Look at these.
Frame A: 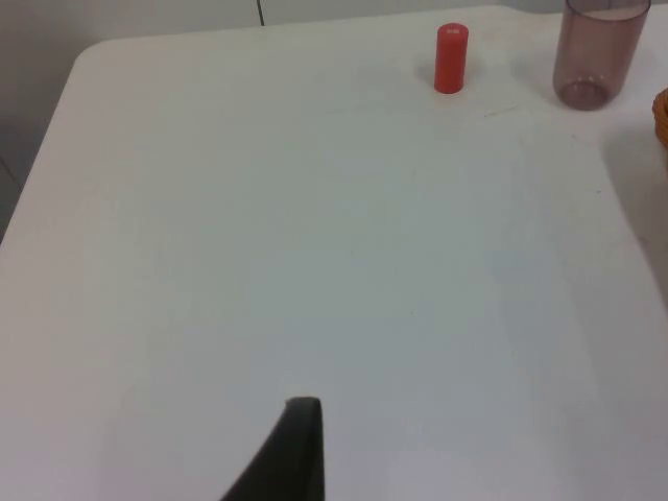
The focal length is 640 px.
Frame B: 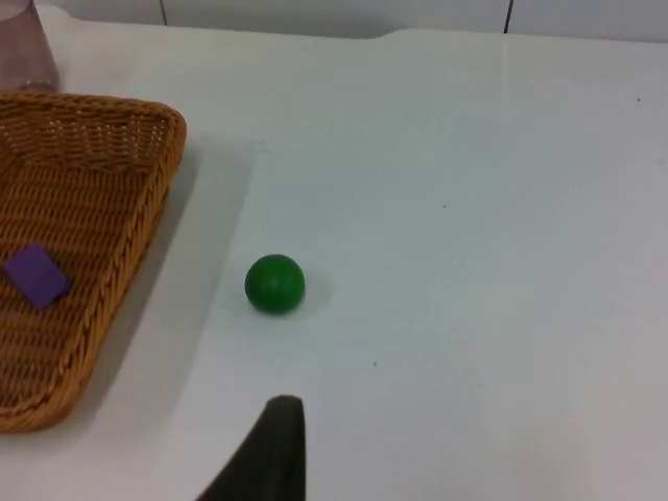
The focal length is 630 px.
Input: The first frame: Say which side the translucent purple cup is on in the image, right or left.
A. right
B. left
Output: A
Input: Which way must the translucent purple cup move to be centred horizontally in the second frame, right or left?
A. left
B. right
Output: B
